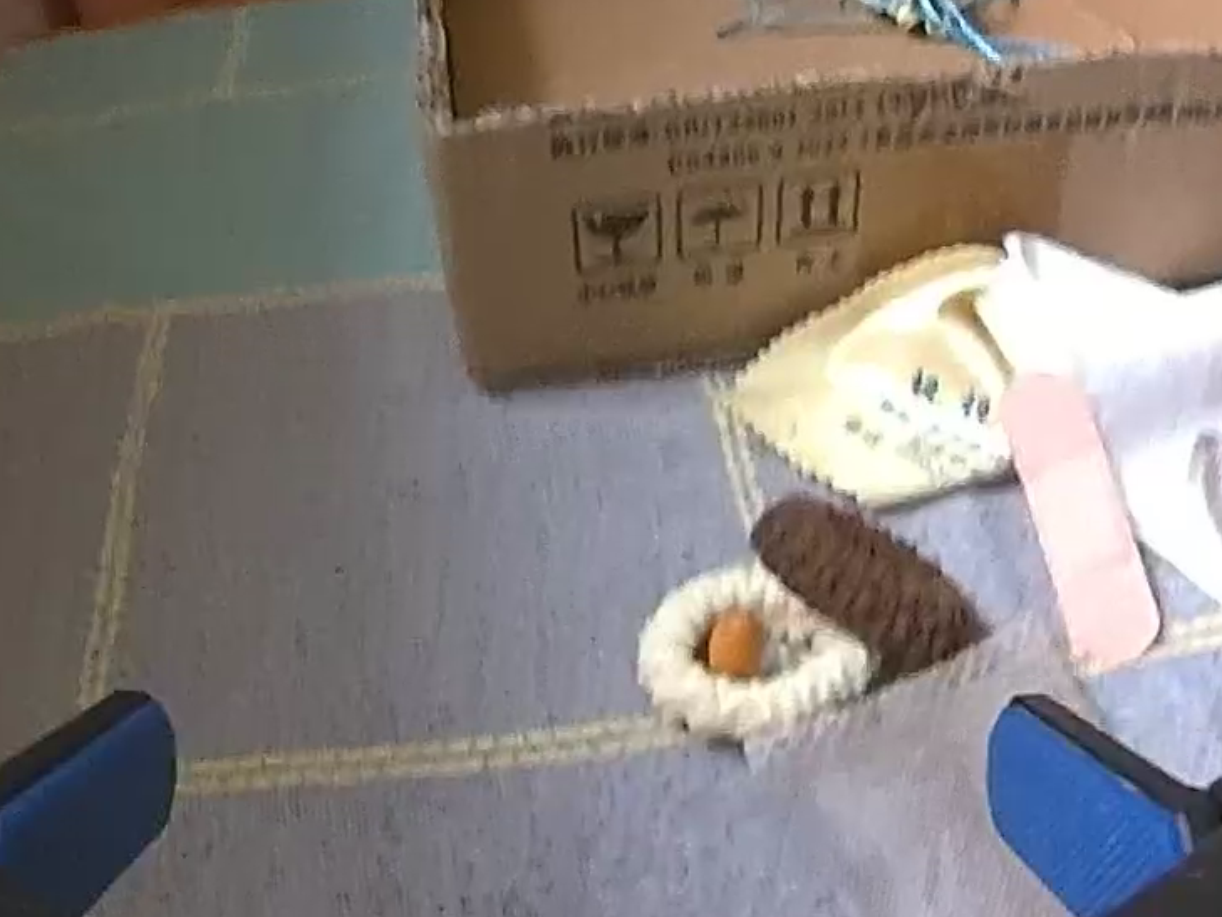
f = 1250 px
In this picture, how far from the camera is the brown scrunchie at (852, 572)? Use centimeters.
Approximately 22.9 cm

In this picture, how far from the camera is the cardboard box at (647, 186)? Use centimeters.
Approximately 27.5 cm

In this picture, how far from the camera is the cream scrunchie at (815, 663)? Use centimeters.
Approximately 22.8 cm

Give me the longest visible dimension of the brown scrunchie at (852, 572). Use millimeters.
Approximately 45 mm

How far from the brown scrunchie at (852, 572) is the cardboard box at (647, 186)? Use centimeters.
Approximately 9.9 cm

